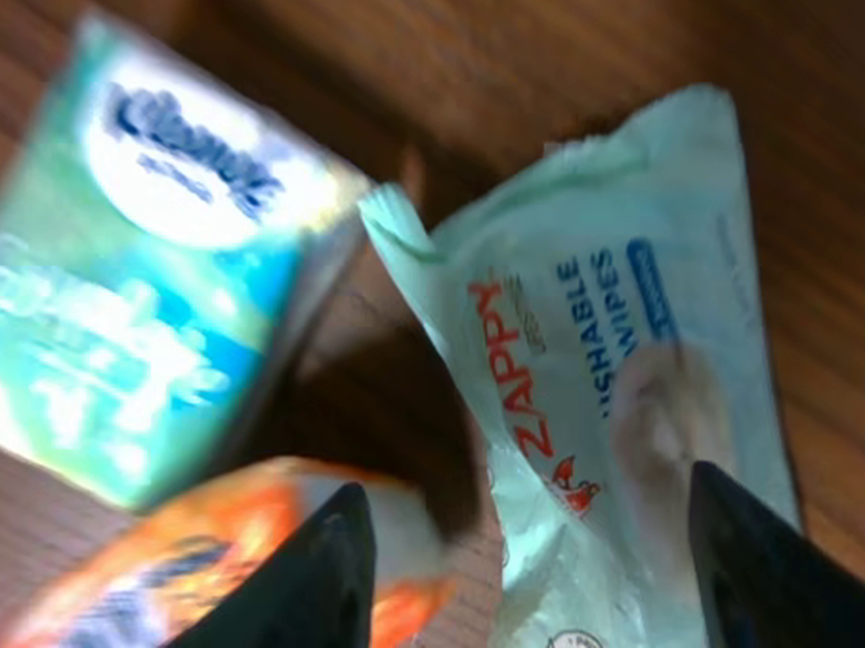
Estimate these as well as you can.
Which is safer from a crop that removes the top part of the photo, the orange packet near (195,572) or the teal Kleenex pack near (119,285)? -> the orange packet
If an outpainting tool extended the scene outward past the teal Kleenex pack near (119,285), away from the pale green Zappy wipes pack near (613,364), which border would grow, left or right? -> left
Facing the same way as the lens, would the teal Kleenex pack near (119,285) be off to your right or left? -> left
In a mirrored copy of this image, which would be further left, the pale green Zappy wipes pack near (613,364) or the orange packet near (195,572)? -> the pale green Zappy wipes pack
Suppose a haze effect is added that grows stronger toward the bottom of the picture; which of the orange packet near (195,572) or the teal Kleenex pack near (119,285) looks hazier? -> the orange packet
